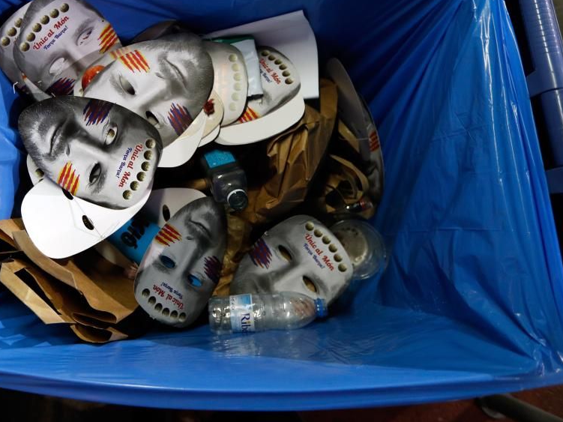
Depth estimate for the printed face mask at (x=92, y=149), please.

0.691 metres

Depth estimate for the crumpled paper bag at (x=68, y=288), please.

0.699 metres

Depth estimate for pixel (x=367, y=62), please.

0.867 metres

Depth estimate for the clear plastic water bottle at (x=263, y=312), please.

0.764 metres

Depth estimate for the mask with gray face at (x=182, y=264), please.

0.738 metres

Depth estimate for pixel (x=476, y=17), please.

0.673 metres

